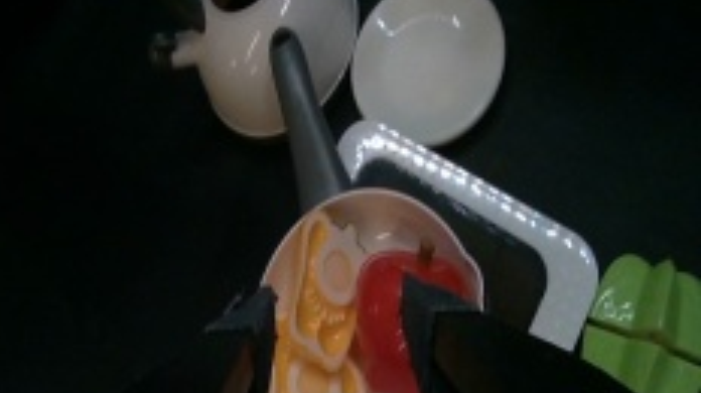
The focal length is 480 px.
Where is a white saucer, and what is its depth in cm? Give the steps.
Pixel: (427, 61)
Endpoints: (367, 25), (494, 88)
Size in the image = √((494 − 367)² + (88 − 25)²) = 142 px
Actual size ≈ 9.8 cm
Distance from the camera = focal length × actual size ÷ size in the image = 480 × 9.8 ÷ 142 = 33.1 cm
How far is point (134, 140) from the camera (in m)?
0.403
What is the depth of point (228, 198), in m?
0.352
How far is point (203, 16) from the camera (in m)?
0.326
